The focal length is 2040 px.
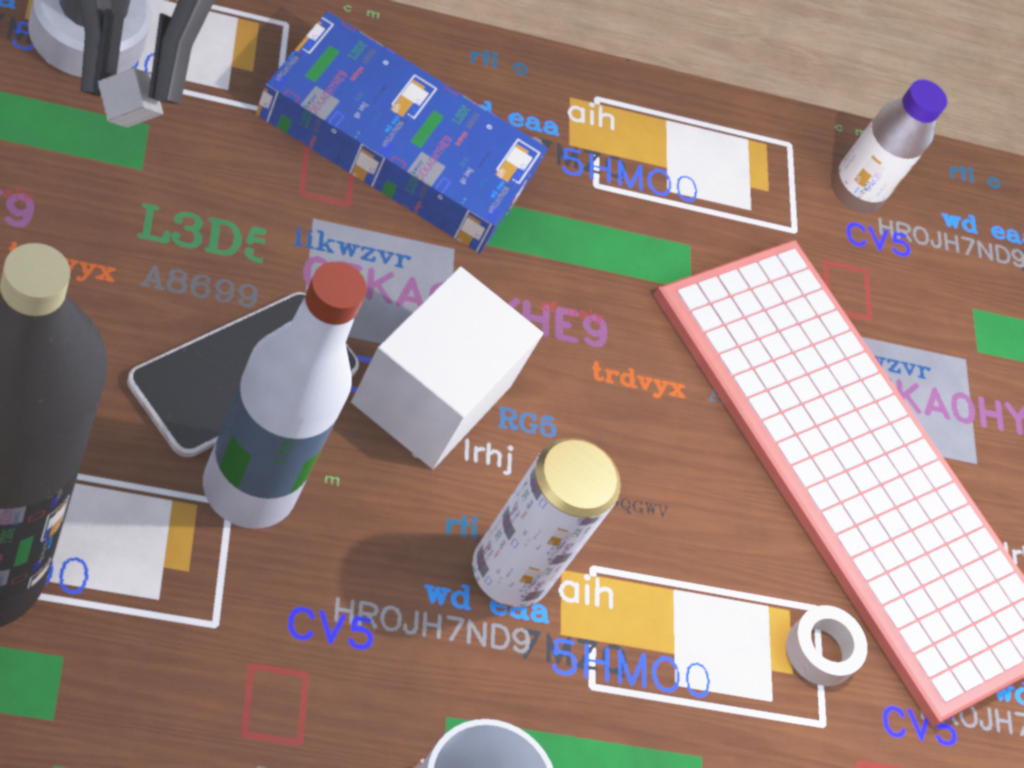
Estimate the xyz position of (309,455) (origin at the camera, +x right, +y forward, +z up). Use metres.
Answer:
(-0.119, 1.200, -0.042)

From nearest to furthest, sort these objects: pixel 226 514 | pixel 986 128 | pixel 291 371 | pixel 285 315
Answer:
pixel 291 371 → pixel 226 514 → pixel 285 315 → pixel 986 128

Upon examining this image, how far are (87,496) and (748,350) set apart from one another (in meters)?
0.479

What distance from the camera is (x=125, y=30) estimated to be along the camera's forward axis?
138.8 cm

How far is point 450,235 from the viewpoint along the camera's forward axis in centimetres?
143.0

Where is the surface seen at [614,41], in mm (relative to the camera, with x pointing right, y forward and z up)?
(142, 2828, 475)

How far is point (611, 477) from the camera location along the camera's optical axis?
3.949ft

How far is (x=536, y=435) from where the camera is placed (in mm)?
1367

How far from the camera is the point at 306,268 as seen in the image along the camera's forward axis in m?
1.378

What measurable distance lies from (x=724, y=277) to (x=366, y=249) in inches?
10.31

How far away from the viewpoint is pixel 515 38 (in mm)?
1548

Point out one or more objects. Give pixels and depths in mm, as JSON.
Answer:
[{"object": "bottle", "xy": [40, 415], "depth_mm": 984}]

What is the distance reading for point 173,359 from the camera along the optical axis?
1299 millimetres

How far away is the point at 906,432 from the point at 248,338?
1.547 ft

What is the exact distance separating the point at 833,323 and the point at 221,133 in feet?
1.501

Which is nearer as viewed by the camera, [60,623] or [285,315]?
[60,623]

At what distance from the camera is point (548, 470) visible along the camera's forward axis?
1192 mm

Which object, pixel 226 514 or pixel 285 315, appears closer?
pixel 226 514
